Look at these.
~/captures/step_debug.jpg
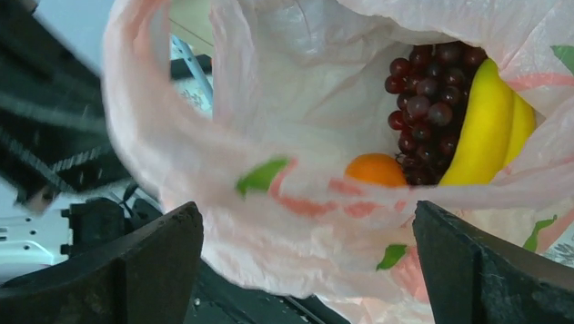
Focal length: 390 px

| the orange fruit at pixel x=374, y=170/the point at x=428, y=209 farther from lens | orange fruit at pixel x=374, y=170 |
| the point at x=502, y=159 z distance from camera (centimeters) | 30.0 |
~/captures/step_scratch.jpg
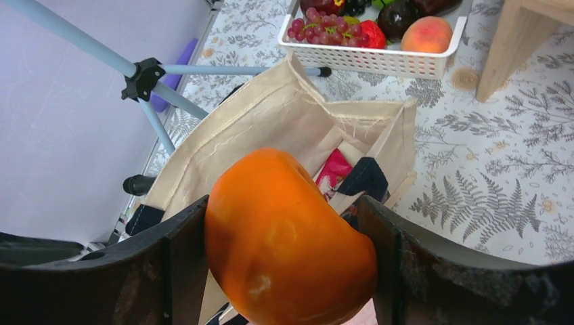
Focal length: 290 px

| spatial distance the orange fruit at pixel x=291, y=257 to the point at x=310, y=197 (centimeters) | 2.3 |
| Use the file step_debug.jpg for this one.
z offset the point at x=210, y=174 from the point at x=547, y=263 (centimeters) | 8.7 |
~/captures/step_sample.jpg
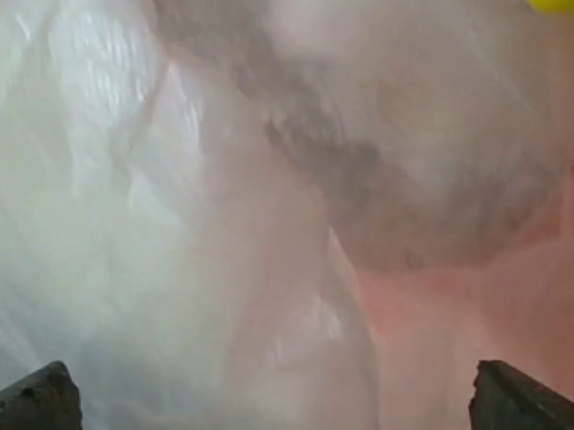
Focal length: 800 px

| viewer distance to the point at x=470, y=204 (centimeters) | 18.5 |
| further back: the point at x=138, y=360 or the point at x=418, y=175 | point at x=138, y=360 |
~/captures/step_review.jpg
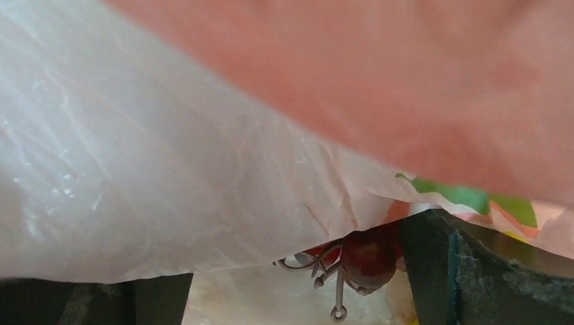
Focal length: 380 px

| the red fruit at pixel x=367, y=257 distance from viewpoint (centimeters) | 13.9 |
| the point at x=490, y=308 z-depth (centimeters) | 7.5 |
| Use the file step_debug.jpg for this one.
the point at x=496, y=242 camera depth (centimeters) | 9.6 |
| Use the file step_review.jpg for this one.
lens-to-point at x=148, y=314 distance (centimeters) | 9.9 |
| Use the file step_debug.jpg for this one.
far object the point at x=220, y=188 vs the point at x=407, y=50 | point at x=407, y=50 |
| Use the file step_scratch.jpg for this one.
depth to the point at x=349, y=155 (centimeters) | 49.7 |
